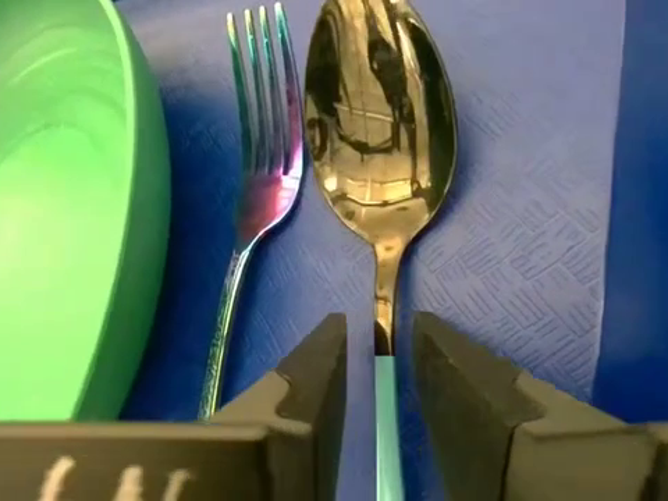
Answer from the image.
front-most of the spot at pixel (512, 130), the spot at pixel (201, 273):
The spot at pixel (512, 130).
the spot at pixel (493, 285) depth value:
10.7 cm.
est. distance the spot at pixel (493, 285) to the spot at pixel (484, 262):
0.6 cm.
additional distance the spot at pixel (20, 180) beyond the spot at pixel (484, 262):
10.3 cm.
